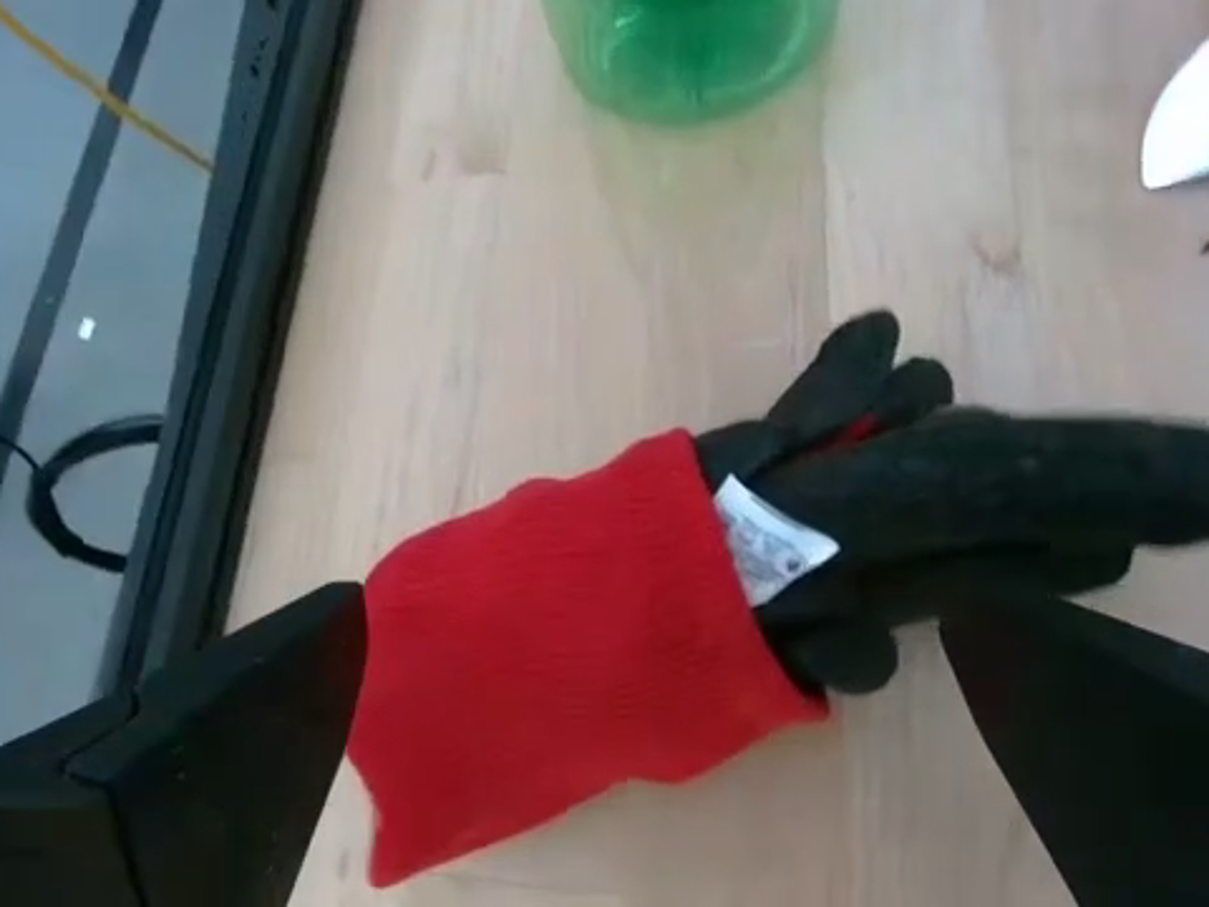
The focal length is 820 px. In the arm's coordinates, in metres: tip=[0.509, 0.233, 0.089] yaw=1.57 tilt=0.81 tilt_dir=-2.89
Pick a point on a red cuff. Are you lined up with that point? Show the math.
Red cuff: pixel (575, 671)
Where the gripper would land if it went straight down: (675, 642)
Offset right in the picture ≈ -0.017 m
Offset up in the picture ≈ -0.004 m
Picture right, in the arm's axes = (cos(yaw), sin(yaw)) = (cos(1.57), sin(1.57)) = (0.001, 1.000)
Picture up, in the arm's axes = (-sin(yaw), cos(yaw)) = (-1.000, 0.001)
Move = offset right × picture right + offset up × picture up = -0.017 × (0.001, 1.000) + (-0.004) × (-1.000, 0.001) = (0.004, -0.017) m
Target = tip + move = (0.509, 0.233) + (0.004, -0.017) = (0.513, 0.216) m
Distance to move = √(0.004² + (-0.017)²) = 0.017 m
Lined up (within 0.02 m)? 0.017 < 0.02, so yes
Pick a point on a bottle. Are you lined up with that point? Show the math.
Bottle: pixel (676, 61)
Where the gripper would land if it went straight down: (675, 642)
Offset right in the picture ≈ 0.004 m
Offset up in the picture ≈ 0.175 m
Picture right, in the arm's axes = (cos(yaw), sin(yaw)) = (cos(1.57), sin(1.57)) = (0.001, 1.000)
Picture up, in the arm's axes = (-sin(yaw), cos(yaw)) = (-1.000, 0.001)
Move = offset right × picture right + offset up × picture up = 0.004 × (0.001, 1.000) + 0.175 × (-1.000, 0.001) = (-0.175, 0.004) m
Target = tip + move = (0.509, 0.233) + (-0.175, 0.004) = (0.334, 0.237) m
Distance to move = √((-0.175)² + 0.004²) = 0.175 m
Lined up (within 0.02 m)? 0.175 ≥ 0.02, so no
